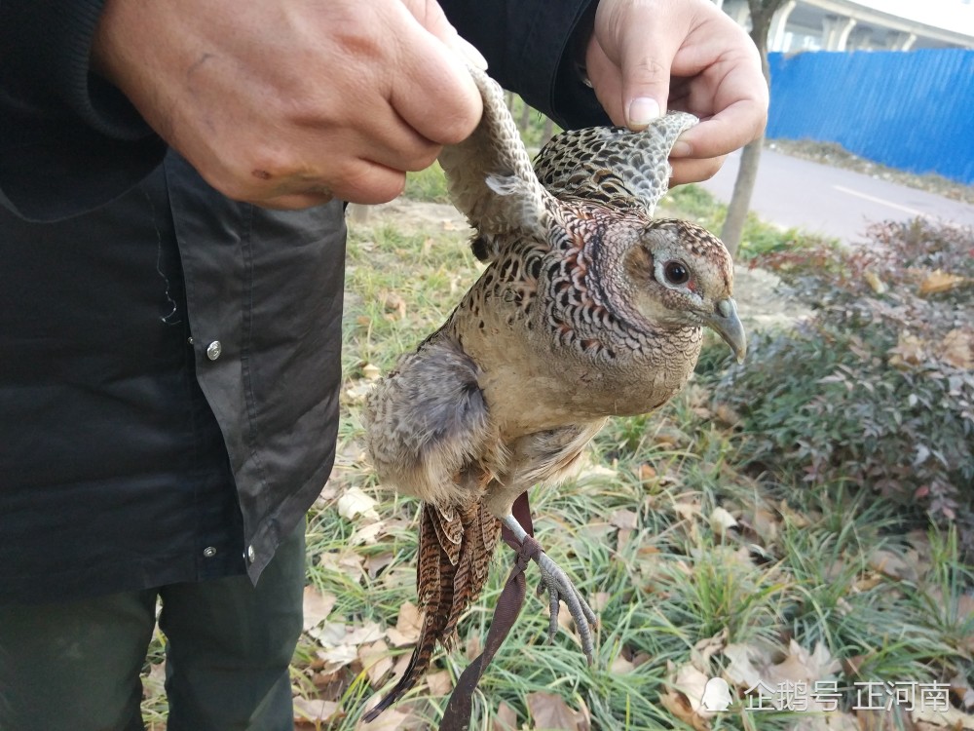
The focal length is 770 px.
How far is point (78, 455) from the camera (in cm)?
46.6
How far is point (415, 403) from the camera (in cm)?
49.8
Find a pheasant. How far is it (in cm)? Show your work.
Location: (543, 342)
Opposite edges: (372, 717), (674, 113)
Size in pixels = sqrt((674 - 372)^2 + (717 - 113)^2) = 675 px
Real size ≈ 41.0 cm
Distance from the camera = focal length * real size / size in pixels = 770 * 41.0 / 675 = 46.8 cm
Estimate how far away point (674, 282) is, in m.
0.45
